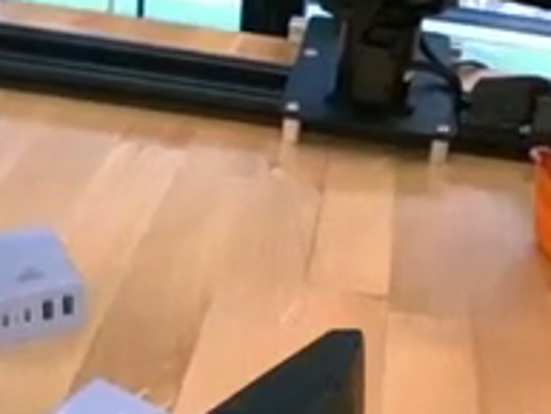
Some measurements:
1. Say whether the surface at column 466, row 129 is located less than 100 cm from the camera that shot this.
yes
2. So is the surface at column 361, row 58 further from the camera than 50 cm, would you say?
yes
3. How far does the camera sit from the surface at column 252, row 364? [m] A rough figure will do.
0.46
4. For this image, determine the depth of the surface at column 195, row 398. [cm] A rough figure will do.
43
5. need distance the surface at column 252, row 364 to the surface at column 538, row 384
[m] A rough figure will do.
0.14
